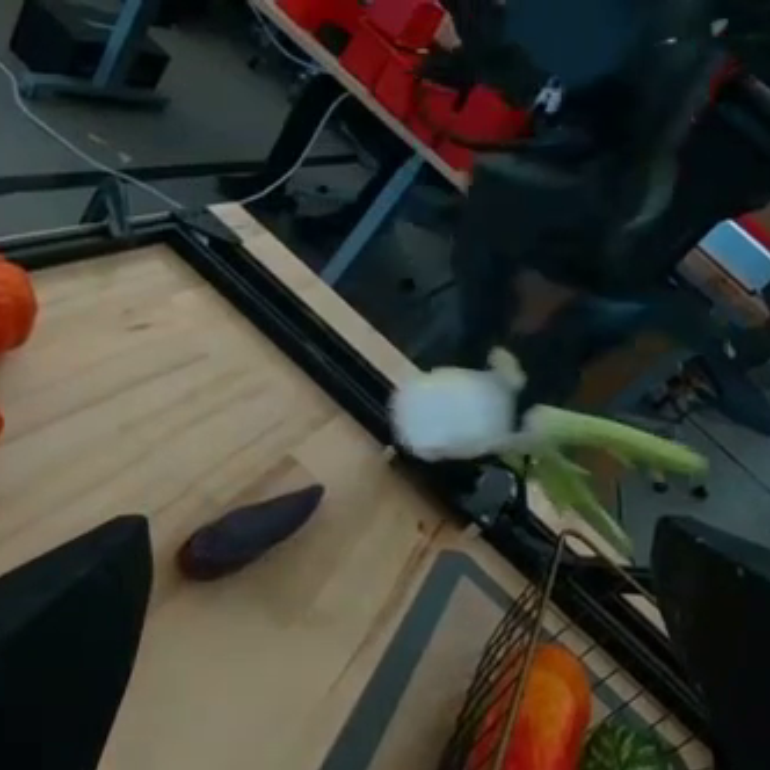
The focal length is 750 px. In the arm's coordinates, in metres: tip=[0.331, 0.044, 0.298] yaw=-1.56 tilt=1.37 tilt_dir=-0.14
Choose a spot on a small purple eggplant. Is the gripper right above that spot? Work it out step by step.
Small purple eggplant: at (249, 532)
Where the gripper would land: below the picture
Offset right in the picture ≈ 0.094 m
Offset up in the picture ≈ 0.299 m
Picture right, in the arm's axes = (cos(yaw), sin(yaw)) = (cos(-1.56), sin(-1.56)) = (0.011, -1.000)
Picture up, in the arm's axes = (-sin(yaw), cos(yaw)) = (1.000, 0.011)
Move = offset right × picture right + offset up × picture up = 0.094 × (0.011, -1.000) + 0.299 × (1.000, 0.011) = (0.300, -0.091) m
Target = tip + move = (0.331, 0.044) + (0.300, -0.091) = (0.631, -0.047) m
Length of the move = √(0.300² + (-0.091)²) = 0.313 m
Lined up (within 0.02 m)? 0.313 ≥ 0.02, so no
